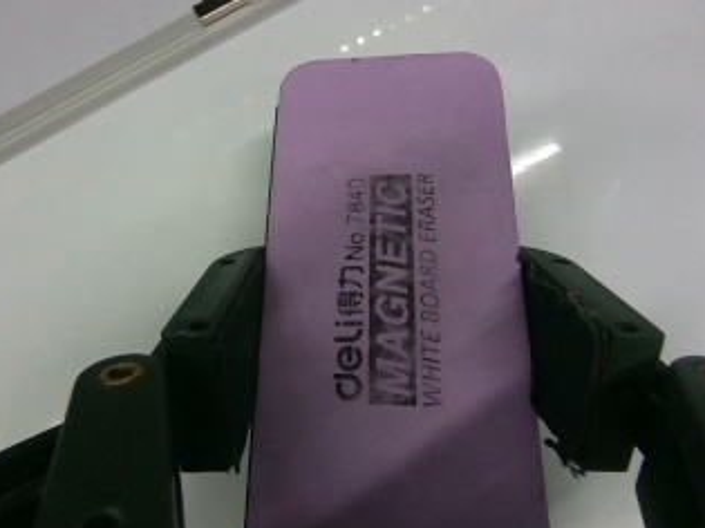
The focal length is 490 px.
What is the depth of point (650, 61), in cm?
13.9
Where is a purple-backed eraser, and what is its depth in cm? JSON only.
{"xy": [397, 446], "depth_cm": 7.7}
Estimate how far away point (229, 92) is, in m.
0.152
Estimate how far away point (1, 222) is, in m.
0.145
